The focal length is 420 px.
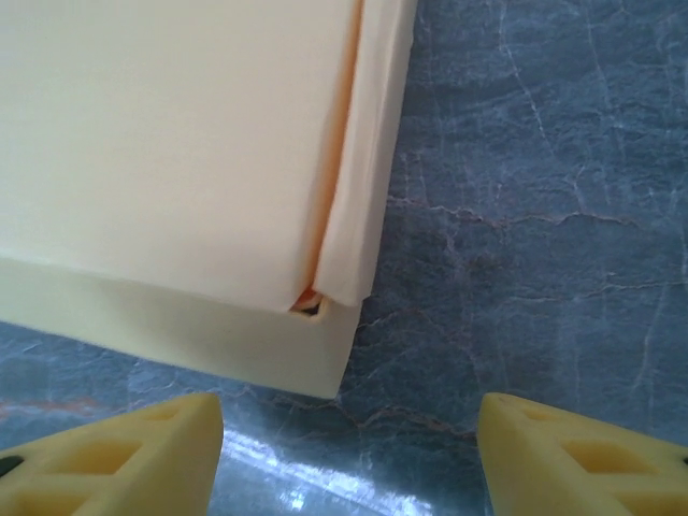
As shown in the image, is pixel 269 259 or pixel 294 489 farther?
pixel 294 489

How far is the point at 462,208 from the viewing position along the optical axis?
108 millimetres

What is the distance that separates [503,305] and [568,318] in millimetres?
15

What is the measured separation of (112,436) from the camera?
71mm

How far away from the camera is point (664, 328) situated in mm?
98

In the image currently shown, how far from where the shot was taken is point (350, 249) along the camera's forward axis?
0.069 metres

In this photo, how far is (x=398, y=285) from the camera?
11.0 cm

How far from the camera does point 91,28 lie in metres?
0.083

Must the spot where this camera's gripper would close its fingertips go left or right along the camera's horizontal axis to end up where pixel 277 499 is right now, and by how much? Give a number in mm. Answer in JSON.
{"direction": "left", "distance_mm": 20}

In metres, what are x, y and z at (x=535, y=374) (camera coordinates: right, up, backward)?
(0.046, -0.030, -0.103)

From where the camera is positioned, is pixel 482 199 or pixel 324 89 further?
pixel 482 199

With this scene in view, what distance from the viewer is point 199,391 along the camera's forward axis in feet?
0.395

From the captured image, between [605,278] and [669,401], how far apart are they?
3.1 cm

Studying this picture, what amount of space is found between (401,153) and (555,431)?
7.3 centimetres

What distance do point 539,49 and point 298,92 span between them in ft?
0.232

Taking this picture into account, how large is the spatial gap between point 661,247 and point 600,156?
26 millimetres

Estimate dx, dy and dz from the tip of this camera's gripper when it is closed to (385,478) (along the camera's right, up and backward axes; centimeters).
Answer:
(0.9, -2.3, -1.6)

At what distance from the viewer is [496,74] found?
0.107 meters

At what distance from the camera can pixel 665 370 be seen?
0.319ft

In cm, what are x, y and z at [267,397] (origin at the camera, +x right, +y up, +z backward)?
(-2.3, -4.0, -11.6)

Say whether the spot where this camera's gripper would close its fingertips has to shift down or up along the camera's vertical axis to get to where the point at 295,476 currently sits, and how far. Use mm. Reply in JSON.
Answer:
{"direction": "down", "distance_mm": 25}

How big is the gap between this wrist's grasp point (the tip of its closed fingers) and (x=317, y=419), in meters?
0.024

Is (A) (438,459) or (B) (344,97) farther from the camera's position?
(A) (438,459)

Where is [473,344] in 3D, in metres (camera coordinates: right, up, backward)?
(0.032, -0.023, -0.106)

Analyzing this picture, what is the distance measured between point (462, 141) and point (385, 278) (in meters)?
0.041
